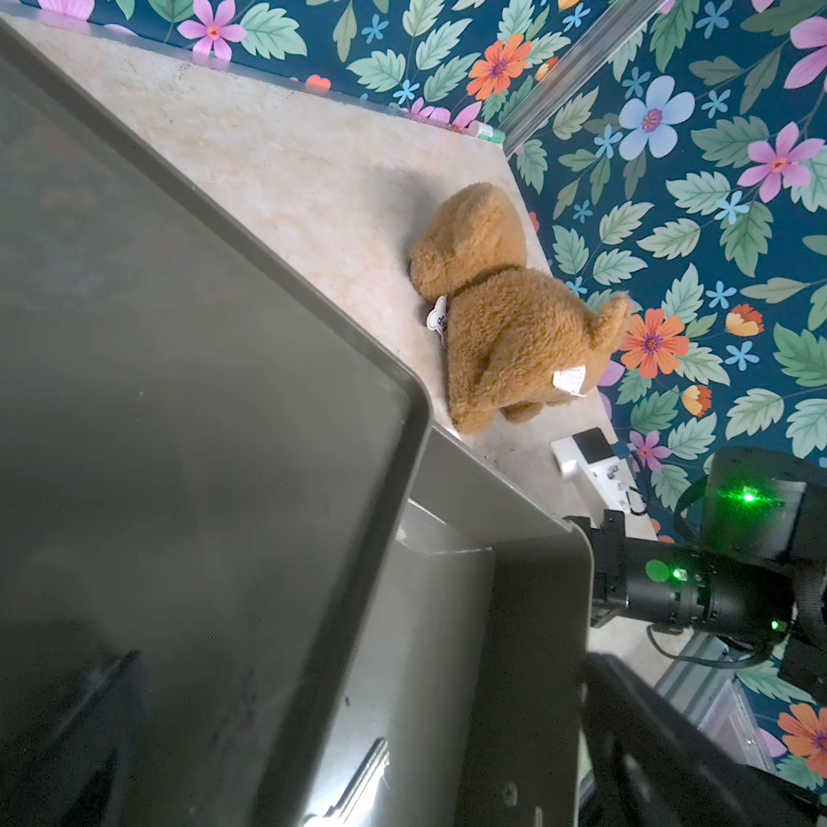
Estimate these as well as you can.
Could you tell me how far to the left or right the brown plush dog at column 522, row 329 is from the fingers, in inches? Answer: right: 5.3 in
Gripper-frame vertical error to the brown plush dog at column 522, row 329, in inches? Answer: down: 1.2 in
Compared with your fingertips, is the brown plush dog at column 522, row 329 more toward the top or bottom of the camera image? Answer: top
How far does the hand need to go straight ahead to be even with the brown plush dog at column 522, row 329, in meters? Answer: 0.331 m
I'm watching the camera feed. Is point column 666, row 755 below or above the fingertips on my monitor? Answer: below
